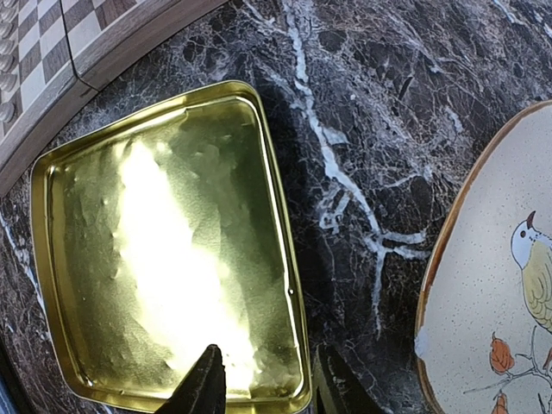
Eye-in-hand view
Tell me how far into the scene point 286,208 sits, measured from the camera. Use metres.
0.137 metres
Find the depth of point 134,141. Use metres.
0.161 metres
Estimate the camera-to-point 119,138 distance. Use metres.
0.163 metres
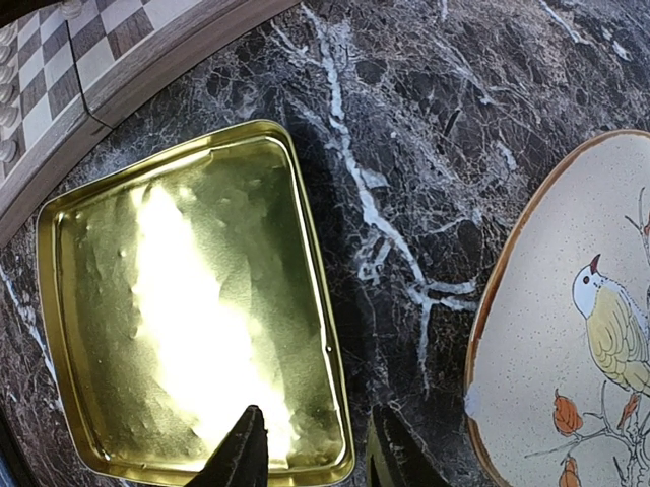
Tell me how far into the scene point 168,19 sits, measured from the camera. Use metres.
0.158 metres
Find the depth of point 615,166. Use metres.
0.121 metres
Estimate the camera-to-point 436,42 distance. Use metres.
0.159 metres
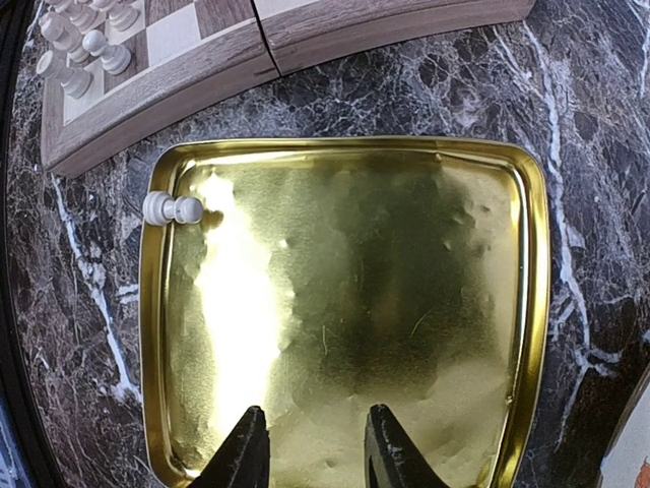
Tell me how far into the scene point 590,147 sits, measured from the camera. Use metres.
0.131 metres
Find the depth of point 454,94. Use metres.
0.144 metres
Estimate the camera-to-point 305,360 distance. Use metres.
0.143 metres
